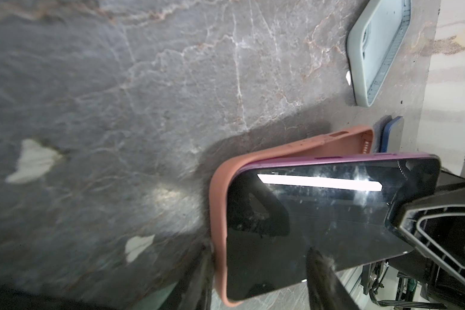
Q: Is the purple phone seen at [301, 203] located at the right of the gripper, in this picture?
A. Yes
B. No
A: A
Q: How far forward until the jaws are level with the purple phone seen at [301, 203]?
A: 0.016 m
